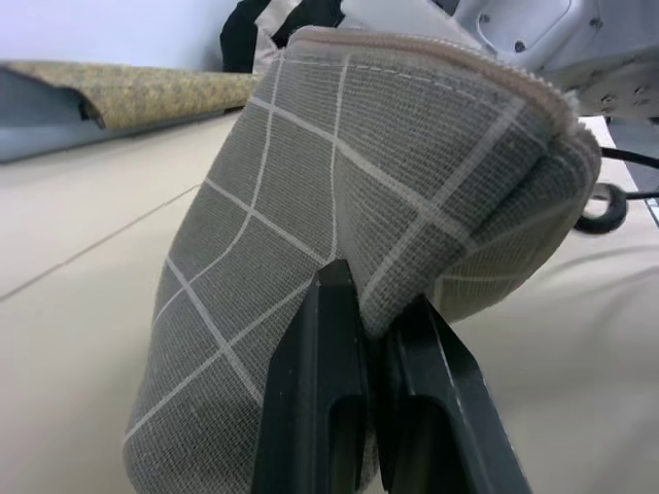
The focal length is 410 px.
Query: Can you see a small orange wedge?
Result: no
Query: Where in the image do you see a grey plaid pouch, and how far from the camera (in cm)?
Result: (340, 185), 9.3 centimetres
Query: Say whether the spot at pixel (520, 181) is located less than 10 centimetres from the camera that shot this.
Result: yes
